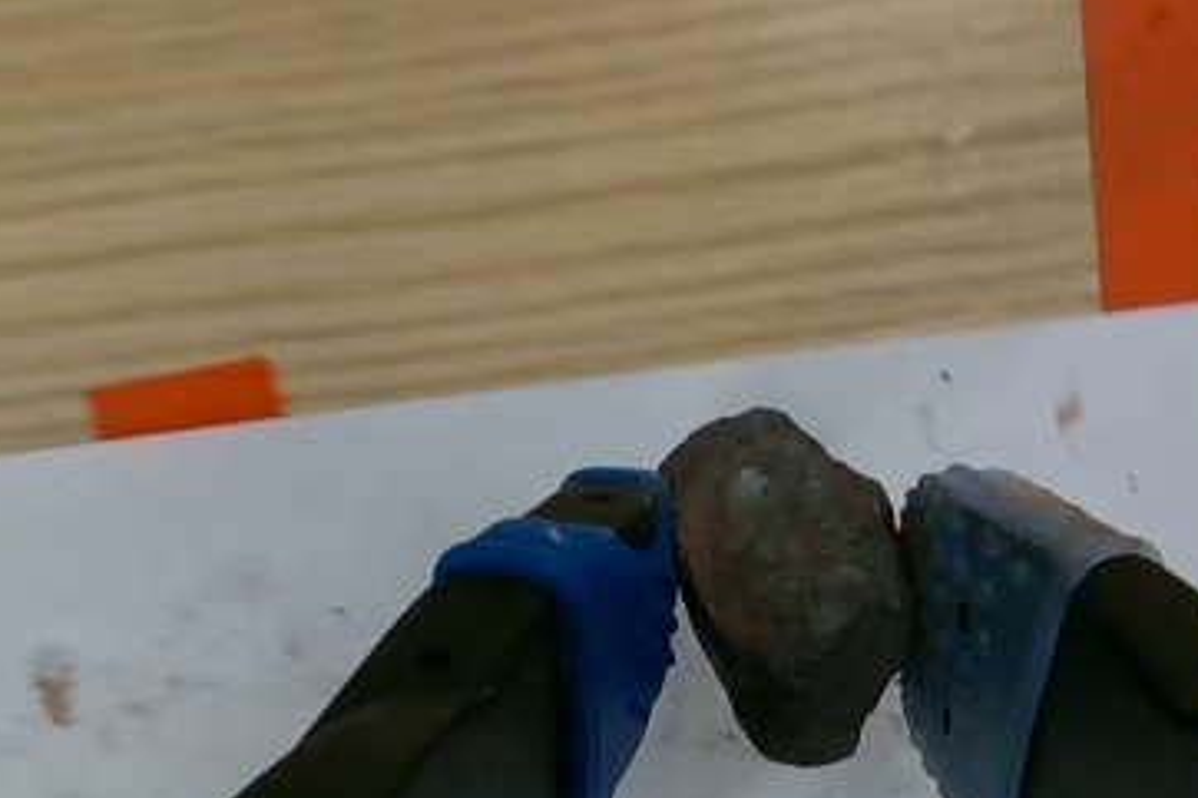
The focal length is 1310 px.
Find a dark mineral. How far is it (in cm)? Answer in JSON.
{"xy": [789, 561], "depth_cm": 13.0}
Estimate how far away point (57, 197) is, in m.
0.131
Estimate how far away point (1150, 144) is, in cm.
12.6
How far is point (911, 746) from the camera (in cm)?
13.8
